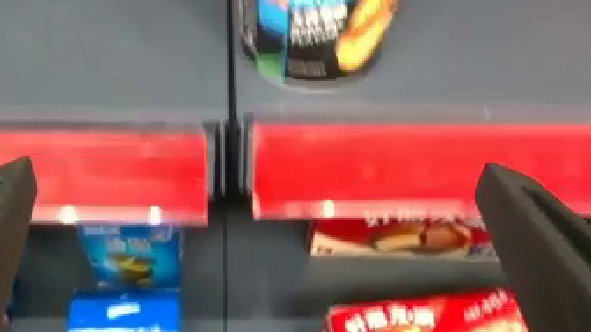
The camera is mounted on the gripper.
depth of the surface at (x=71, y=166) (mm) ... 246
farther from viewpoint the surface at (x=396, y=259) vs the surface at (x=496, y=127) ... surface at (x=396, y=259)
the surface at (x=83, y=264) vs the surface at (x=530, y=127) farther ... surface at (x=83, y=264)
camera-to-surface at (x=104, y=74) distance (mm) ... 264
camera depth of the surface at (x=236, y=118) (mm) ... 260
